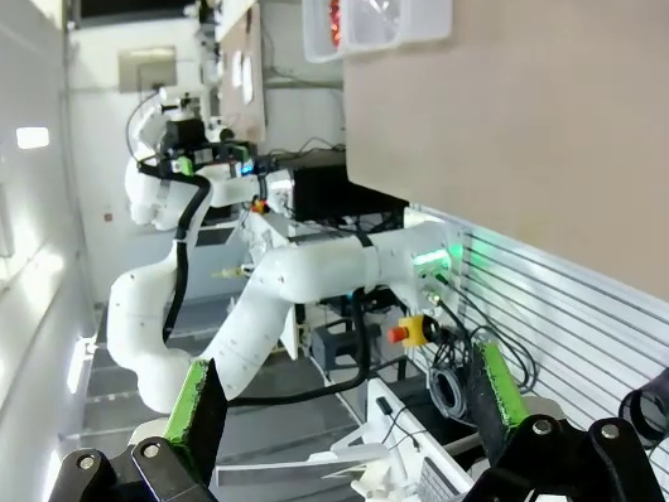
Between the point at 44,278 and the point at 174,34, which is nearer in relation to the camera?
the point at 44,278

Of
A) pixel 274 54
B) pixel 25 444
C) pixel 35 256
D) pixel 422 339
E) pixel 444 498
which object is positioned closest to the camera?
pixel 444 498

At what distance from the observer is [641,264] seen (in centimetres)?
40.7

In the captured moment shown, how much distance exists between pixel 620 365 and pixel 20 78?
16.539 feet

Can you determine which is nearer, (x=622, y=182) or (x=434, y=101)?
(x=622, y=182)

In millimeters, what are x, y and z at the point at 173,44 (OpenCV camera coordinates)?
(-1940, -2504, 4932)

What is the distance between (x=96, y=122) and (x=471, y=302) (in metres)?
5.351

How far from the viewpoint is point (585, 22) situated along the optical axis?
16.02 inches

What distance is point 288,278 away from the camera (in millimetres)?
862

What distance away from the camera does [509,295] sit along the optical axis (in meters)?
0.819

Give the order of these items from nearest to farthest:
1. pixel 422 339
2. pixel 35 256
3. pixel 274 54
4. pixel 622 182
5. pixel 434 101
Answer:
pixel 622 182, pixel 434 101, pixel 422 339, pixel 274 54, pixel 35 256

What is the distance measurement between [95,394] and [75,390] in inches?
15.20

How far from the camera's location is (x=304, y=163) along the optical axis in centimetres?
205.7

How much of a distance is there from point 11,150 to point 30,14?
1.711 meters

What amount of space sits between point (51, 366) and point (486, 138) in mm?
4429

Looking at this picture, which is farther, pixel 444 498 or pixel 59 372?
pixel 59 372

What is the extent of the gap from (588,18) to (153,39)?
556.6 cm

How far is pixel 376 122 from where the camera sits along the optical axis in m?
0.912

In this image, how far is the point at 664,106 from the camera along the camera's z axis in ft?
1.122

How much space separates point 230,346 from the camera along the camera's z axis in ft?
2.950

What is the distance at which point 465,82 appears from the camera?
630 millimetres

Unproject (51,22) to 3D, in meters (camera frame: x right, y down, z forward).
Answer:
(-3.391, -2.767, 4.265)

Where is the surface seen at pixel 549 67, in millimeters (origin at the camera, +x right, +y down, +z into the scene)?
(256, -218, 473)
